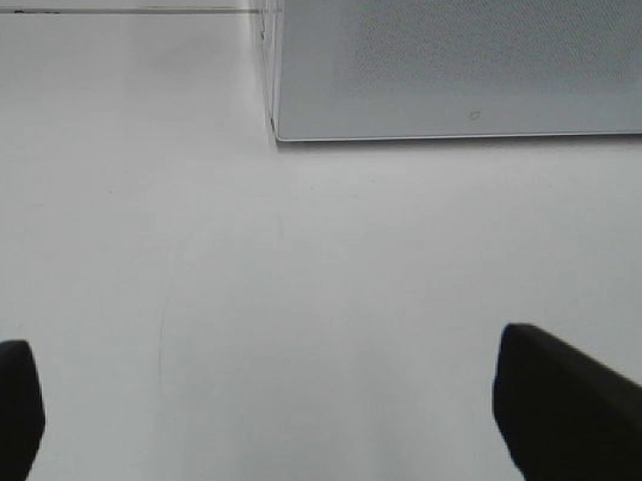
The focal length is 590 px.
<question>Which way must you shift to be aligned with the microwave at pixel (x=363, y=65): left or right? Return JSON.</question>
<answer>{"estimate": "right"}</answer>
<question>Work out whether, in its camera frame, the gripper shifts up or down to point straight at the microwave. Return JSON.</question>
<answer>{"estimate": "up"}</answer>
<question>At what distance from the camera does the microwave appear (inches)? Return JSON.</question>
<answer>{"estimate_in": 18.5}</answer>
